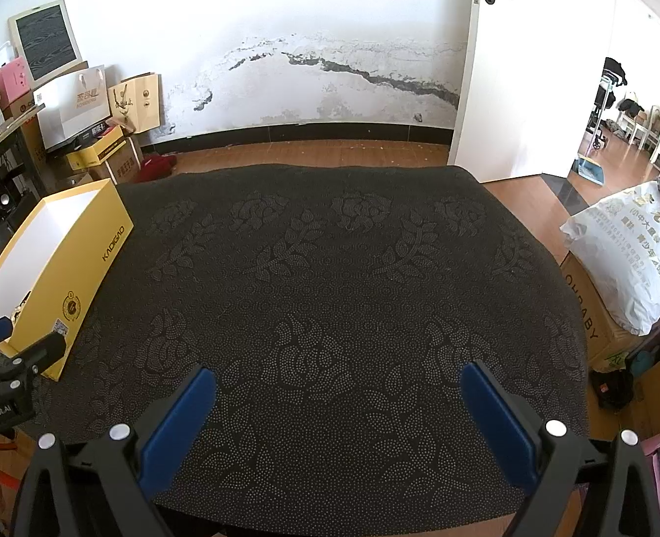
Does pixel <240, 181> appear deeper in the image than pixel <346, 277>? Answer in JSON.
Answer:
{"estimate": true}
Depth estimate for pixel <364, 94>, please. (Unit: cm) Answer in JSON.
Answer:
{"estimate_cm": 142.7}
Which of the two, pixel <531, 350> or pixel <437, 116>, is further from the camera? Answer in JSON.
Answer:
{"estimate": "pixel <437, 116>"}
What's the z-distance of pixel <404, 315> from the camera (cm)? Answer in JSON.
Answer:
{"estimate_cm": 33.0}
